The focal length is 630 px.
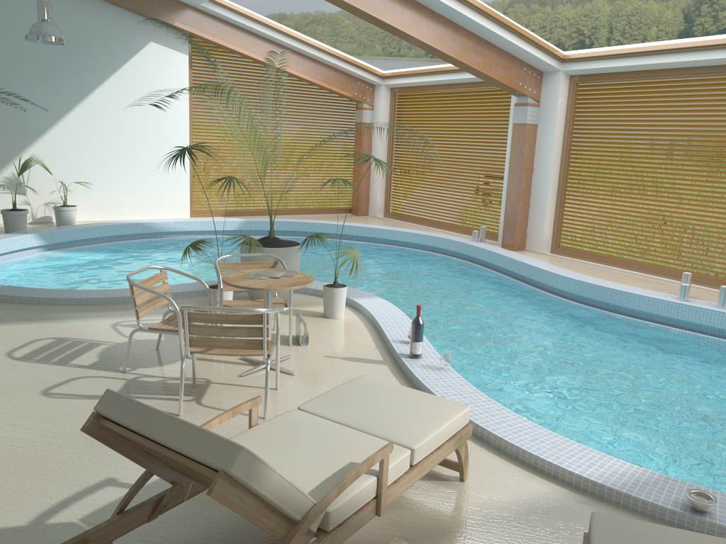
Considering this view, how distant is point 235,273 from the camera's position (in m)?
4.90

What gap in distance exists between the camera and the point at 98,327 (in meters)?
5.72

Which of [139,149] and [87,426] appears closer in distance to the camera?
[87,426]

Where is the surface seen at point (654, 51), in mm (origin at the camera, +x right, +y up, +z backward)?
(4106, 3115, -8869)

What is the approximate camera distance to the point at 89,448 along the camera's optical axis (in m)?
3.57

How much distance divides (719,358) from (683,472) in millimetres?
2932

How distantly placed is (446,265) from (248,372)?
21.4 feet

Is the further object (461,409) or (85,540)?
(461,409)

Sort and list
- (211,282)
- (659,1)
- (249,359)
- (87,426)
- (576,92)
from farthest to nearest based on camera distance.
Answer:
(659,1)
(576,92)
(211,282)
(249,359)
(87,426)

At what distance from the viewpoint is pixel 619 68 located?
9.53 m

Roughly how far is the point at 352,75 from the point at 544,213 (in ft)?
19.4

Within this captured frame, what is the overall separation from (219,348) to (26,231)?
7.65 metres

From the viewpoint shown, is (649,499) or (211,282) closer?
(649,499)

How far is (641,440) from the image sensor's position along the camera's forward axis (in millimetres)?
4570

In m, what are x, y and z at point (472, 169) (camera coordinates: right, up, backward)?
(2.24, 2.09, -12.84)

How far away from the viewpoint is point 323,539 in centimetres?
232

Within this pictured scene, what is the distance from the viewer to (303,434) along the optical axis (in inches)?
114

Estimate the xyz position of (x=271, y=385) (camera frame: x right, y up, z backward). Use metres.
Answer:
(-0.67, -0.83, -4.58)

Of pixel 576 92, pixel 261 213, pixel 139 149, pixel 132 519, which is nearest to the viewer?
pixel 132 519

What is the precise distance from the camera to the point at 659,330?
7.47 m

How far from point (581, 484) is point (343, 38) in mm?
18111

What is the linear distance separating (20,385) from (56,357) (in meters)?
0.58

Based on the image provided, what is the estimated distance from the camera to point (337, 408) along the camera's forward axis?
10.5 feet
